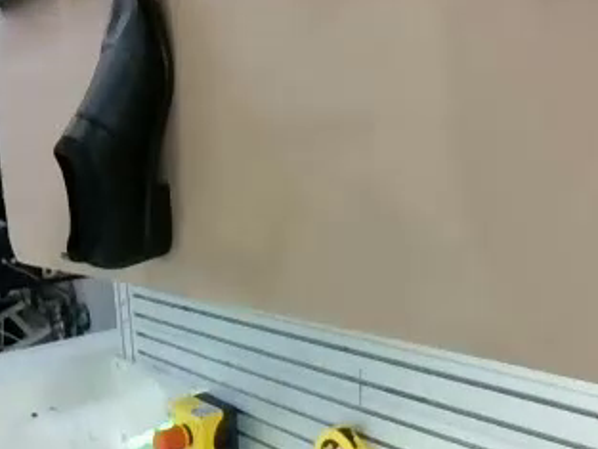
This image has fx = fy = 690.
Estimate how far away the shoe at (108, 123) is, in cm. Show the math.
Real span ≈ 8.9 cm
Opposite edges: (70, 123), (165, 124)
Span in pixels = √((165 − 70)² + (124 − 123)²) = 95 px
Distance = focal length × real span ÷ span in pixels = 690 × 8.9 ÷ 95 = 64.6 cm
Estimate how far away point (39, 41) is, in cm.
82.8
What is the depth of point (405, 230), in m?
0.441
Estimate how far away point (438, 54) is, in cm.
38.7
